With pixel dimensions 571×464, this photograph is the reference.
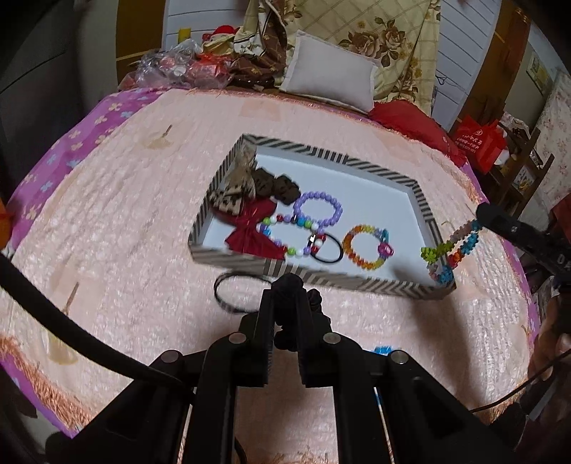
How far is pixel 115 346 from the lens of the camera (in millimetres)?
147

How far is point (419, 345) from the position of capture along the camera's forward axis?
207 mm

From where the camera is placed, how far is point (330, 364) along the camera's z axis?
0.069 m

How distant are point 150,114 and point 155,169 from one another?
0.255m

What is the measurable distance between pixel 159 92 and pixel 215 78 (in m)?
0.230

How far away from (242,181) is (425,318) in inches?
11.11

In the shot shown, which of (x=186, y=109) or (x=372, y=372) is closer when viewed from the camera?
(x=372, y=372)

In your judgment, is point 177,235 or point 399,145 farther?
point 399,145

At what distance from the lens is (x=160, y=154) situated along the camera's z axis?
32.3cm

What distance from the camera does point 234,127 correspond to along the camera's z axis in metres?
0.410

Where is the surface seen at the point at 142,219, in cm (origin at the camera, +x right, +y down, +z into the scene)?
(-18.5, -2.6, 24.0)

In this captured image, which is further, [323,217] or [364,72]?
[364,72]

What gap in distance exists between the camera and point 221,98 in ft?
1.656

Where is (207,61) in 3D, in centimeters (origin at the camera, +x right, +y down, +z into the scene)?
(-31.4, -71.5, 62.1)

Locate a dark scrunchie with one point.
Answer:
(314,298)

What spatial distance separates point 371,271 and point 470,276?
0.236 metres

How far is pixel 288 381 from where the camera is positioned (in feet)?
0.557

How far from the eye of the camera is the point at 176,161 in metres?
0.316
